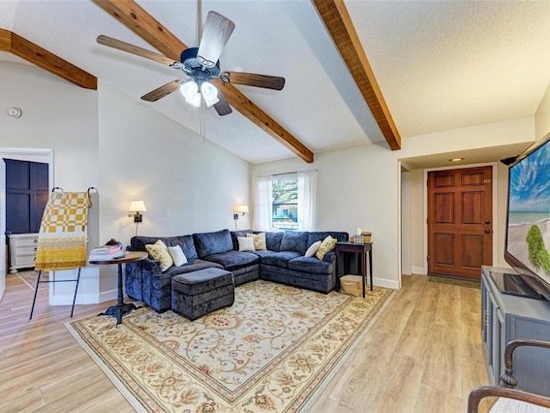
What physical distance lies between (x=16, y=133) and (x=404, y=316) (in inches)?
217

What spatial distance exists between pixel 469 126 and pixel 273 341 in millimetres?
3839

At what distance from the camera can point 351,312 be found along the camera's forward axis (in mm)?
3180

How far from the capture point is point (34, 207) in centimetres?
515

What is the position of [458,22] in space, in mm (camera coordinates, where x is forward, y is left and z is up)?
(2130, -1485, 1494)

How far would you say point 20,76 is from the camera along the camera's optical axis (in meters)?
3.18

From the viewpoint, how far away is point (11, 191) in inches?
191

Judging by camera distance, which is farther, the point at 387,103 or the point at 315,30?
the point at 387,103

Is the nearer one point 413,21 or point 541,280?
point 541,280

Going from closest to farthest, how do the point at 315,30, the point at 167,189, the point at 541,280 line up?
the point at 541,280 → the point at 315,30 → the point at 167,189

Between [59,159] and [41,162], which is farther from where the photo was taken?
[41,162]

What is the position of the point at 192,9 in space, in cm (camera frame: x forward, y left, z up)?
(230, 78, 184)

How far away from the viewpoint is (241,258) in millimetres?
4308

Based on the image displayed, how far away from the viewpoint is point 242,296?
146 inches

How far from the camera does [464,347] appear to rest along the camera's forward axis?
2.43 m

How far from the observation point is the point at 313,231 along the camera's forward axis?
511 cm

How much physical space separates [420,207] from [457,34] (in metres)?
3.59

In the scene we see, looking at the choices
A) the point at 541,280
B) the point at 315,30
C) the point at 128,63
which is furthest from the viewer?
the point at 128,63

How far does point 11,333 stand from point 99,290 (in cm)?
97

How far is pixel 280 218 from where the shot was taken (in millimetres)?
5742

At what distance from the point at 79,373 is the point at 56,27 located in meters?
3.46

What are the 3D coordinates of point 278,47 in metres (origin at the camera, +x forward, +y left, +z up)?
(2.57, -0.02, 1.62)

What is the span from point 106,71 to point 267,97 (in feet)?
7.22
